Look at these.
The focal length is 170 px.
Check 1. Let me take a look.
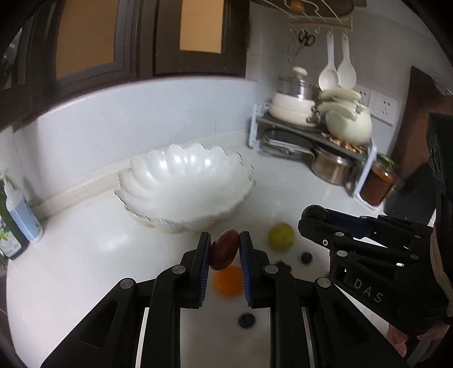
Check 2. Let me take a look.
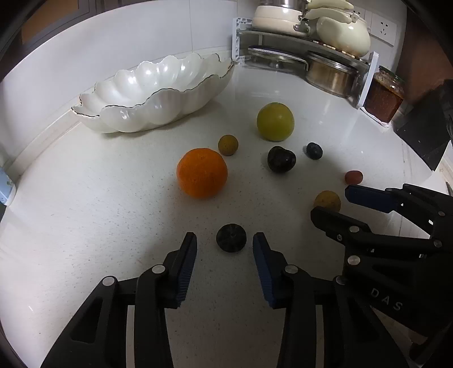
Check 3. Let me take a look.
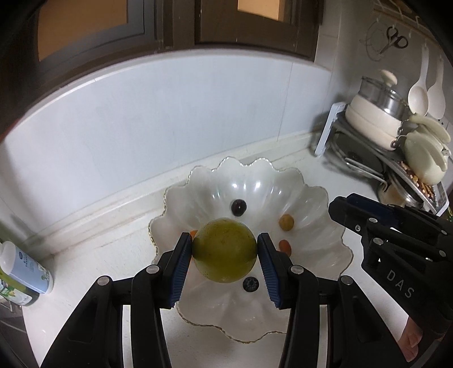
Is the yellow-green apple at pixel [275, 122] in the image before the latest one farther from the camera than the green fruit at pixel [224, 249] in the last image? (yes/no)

yes

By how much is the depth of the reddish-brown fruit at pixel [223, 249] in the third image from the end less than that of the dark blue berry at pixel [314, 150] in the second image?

0.08 m

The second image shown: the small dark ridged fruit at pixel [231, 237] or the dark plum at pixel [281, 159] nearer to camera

the small dark ridged fruit

